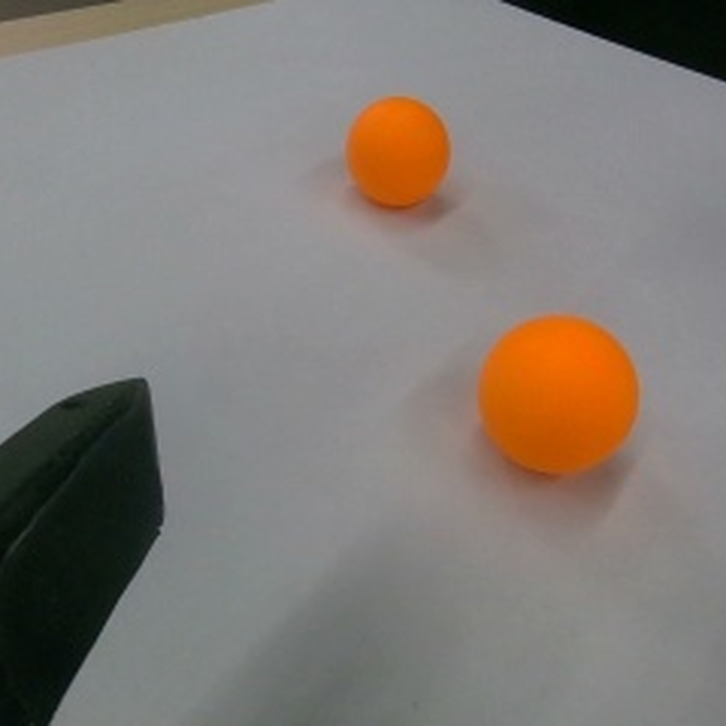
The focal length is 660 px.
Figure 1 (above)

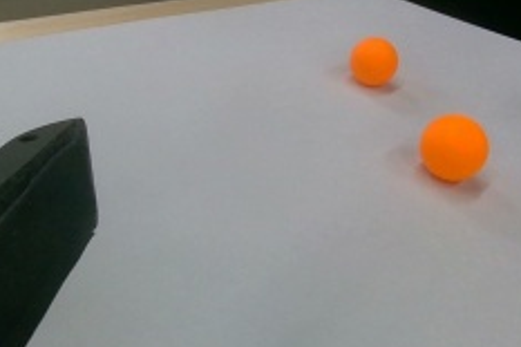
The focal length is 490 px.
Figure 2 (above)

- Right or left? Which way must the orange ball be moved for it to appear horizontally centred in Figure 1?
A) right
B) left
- B
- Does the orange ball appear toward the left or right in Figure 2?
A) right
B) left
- A
